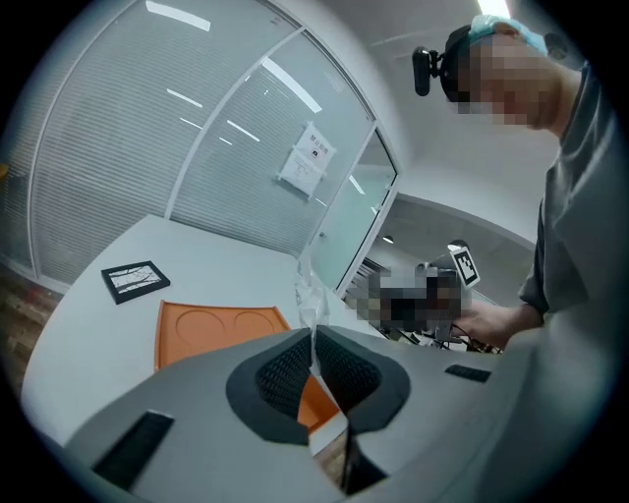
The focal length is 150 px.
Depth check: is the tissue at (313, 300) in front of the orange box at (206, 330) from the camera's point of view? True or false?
True.

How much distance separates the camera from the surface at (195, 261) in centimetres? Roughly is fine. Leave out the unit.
45

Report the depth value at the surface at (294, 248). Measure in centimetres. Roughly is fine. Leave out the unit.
128

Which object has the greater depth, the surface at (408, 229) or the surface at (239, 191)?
surface at (408, 229)

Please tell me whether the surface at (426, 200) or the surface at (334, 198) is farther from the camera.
surface at (426, 200)

